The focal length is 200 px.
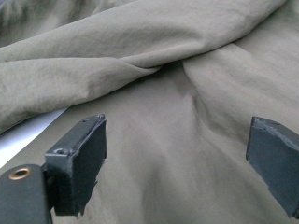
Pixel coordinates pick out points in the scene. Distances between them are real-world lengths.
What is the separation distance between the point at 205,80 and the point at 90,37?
103 mm

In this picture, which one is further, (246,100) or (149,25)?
(149,25)

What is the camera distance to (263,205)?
10.4 centimetres

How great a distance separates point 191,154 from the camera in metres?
0.126

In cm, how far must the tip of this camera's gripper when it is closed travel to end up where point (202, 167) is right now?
3.2

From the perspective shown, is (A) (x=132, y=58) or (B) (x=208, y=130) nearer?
(B) (x=208, y=130)

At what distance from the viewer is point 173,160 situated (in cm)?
12.6

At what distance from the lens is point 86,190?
0.247 ft

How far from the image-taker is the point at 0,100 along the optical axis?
15.3 centimetres

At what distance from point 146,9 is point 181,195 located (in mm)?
154

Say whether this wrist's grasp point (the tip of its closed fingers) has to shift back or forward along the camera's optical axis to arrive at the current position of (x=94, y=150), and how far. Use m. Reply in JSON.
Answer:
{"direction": "back", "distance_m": 0.030}

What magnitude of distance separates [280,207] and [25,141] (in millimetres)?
167

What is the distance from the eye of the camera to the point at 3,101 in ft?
0.503

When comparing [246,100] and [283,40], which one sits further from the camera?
[283,40]

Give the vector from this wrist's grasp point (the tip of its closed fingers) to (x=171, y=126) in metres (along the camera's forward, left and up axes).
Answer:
(0.027, -0.002, -0.001)

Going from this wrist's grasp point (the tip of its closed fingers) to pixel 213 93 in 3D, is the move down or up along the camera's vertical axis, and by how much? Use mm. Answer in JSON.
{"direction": "up", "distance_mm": 23}

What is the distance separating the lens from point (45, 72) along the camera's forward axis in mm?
159

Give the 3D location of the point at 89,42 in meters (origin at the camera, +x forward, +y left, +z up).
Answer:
(0.173, 0.051, 0.059)

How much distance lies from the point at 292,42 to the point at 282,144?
13.2cm

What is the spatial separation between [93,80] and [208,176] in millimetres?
104

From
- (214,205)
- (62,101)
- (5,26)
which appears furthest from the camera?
(5,26)

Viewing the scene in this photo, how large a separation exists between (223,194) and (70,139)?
0.087 metres

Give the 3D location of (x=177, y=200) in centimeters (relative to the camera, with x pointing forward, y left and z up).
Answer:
(11.3, -1.6, -5.0)

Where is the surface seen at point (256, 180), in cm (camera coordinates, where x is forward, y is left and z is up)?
(11.1, -6.0, -3.8)

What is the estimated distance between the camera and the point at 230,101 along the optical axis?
0.462 ft

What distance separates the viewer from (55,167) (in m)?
0.065

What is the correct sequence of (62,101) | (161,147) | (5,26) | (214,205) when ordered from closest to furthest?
1. (214,205)
2. (161,147)
3. (62,101)
4. (5,26)
